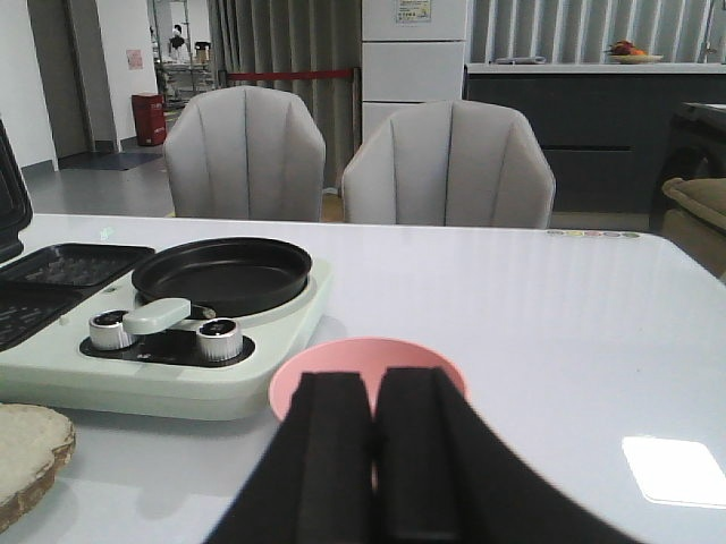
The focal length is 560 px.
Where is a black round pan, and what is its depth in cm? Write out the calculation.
Position in the image: (235, 277)
Edges: (132, 277), (306, 277)
Size in the image = 306 - 132 = 174 px
Real size ≈ 15.8 cm
Depth = focal length * real size / size in the image = 560 * 15.8 / 174 = 50.9 cm
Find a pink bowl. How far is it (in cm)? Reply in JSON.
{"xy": [364, 356], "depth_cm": 42.8}
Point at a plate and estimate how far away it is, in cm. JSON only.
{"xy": [626, 59], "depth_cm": 312.7}
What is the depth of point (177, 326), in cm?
45.0
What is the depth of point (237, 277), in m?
0.562
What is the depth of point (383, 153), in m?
1.327
